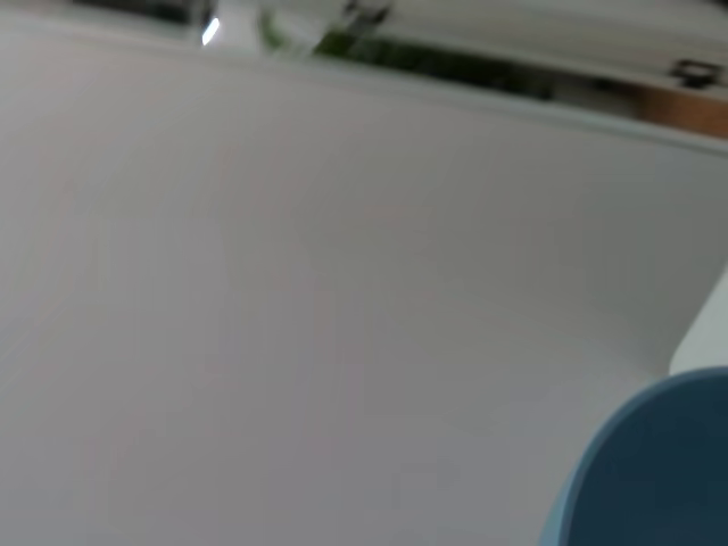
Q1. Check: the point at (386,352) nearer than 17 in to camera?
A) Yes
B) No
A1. B)

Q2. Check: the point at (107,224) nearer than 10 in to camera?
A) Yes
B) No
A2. B)

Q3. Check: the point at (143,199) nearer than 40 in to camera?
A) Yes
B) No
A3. A)

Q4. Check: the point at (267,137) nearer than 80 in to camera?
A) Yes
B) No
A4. A)

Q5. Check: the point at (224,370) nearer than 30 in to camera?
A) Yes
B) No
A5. A)

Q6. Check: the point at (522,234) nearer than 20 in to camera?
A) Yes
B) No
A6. B)

